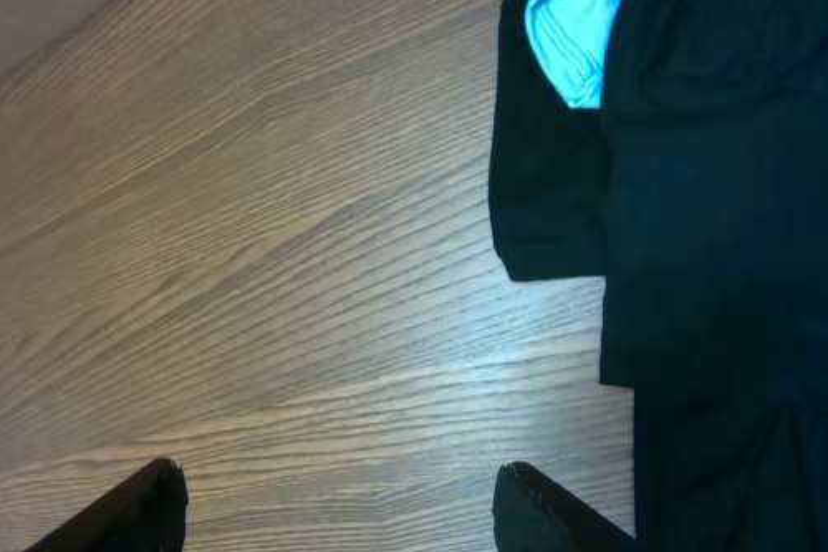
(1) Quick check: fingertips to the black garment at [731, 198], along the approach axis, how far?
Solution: roughly 7.3in
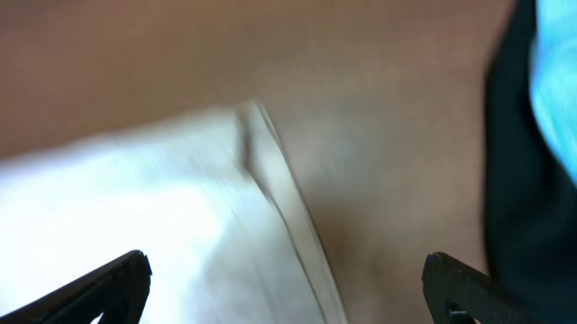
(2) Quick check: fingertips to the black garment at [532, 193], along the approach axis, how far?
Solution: roughly 2.9in
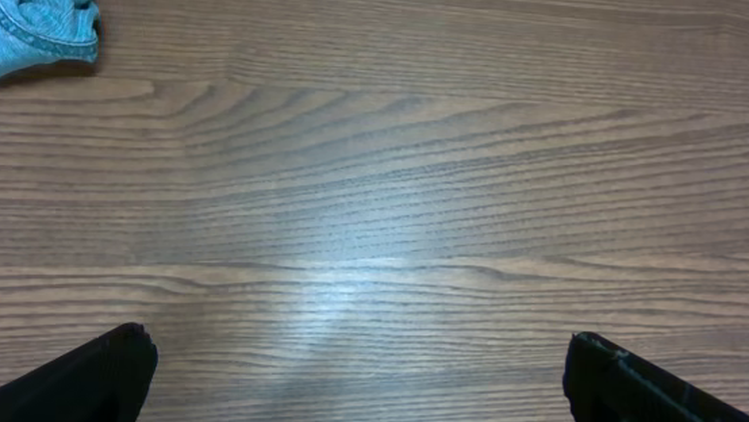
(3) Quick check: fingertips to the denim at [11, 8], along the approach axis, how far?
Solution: roughly 7.4in
